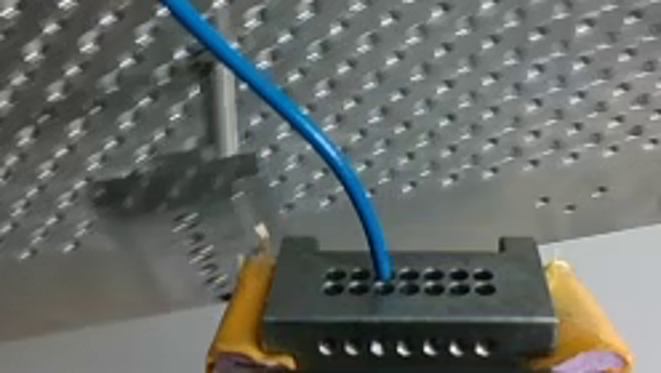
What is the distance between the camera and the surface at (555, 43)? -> 331 millimeters or so.
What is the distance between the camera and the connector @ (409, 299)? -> 114 millimeters or so.
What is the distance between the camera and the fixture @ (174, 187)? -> 364 millimeters or so.
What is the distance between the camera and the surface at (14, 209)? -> 365 millimeters or so.
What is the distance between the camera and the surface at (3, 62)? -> 305 millimeters or so.
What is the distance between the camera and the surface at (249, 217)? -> 385 millimeters or so.
